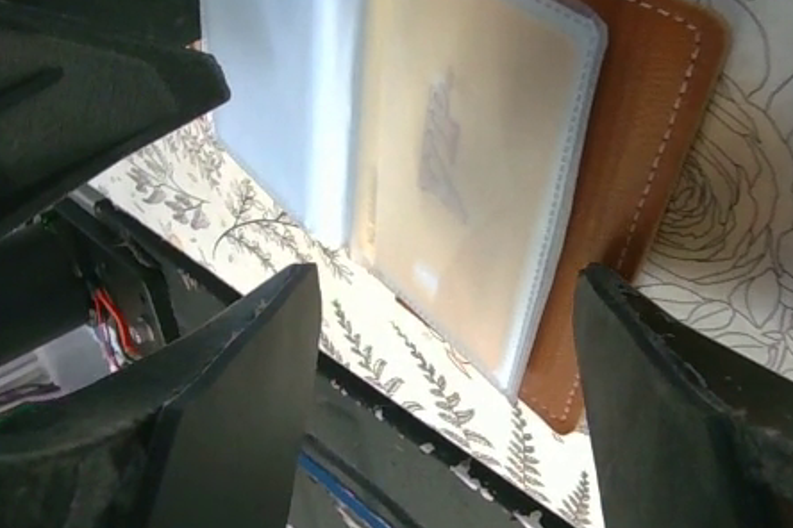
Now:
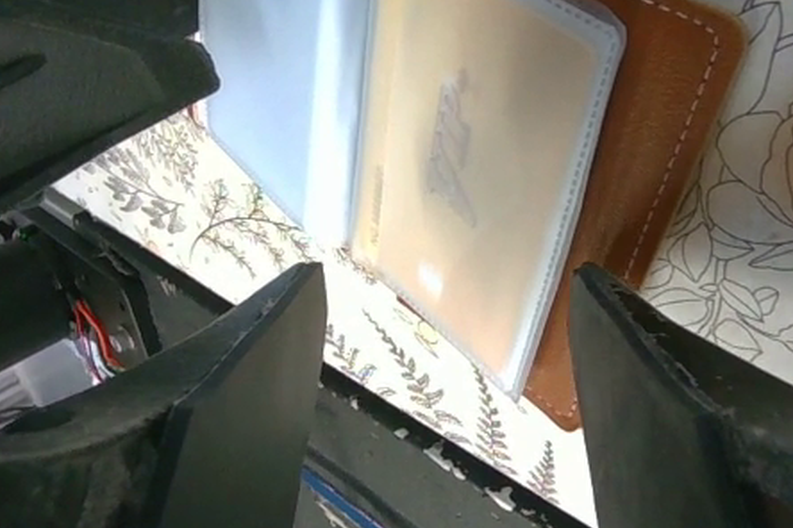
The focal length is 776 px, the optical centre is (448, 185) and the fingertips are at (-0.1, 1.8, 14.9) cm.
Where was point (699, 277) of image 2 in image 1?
[762, 323]
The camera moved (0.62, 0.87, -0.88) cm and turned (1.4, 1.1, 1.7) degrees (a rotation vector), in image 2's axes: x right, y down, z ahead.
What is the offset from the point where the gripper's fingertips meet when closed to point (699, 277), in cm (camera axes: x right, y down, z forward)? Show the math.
Same point in image 1: (762, 323)
Lens distortion: small
With the camera's turn undone = (762, 323) rotated by (-1.4, -1.1, -1.7) degrees = (750, 332)
Disparity in y = 332 - 277 = 55 px
Pixels from centre = 332 - 185 = 147 px
Depth = (focal length * move down - pixels from centre * move ahead) / disparity = (776 * 0.87 - 147 * (-0.88)) / 55 = (675.12 - (-129.36)) / 55 = 804.48 / 55 = 14.6 cm
Right of the camera = (x - centre x) * depth / focal length = (699 - 448) * 14.6 / 776 = 4.7 cm
Down from the camera = (y - centre y) * depth / focal length = (277 - 185) * 14.6 / 776 = 1.7 cm
Offset = (right, down, depth) - fingertips = (4.7, 1.7, 14.6) - (-0.1, 1.8, 14.9) = (4.8, -0.1, -0.3) cm
If I closed now, would that point be between the fingertips? maybe
